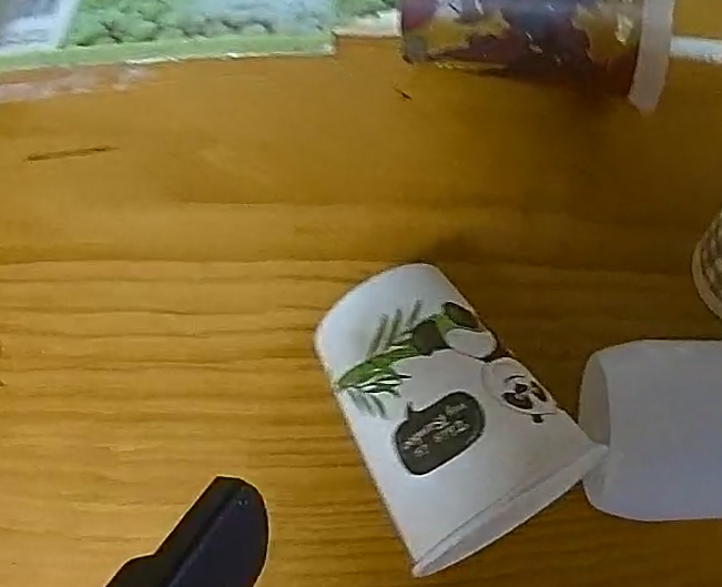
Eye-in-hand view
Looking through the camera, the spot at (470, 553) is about 22.5 centimeters away.
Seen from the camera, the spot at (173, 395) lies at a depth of 25.6 centimeters.
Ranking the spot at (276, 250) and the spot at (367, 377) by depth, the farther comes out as the spot at (276, 250).
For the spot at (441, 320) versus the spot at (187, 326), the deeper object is the spot at (187, 326).
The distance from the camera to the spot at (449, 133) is 29.5 centimeters.
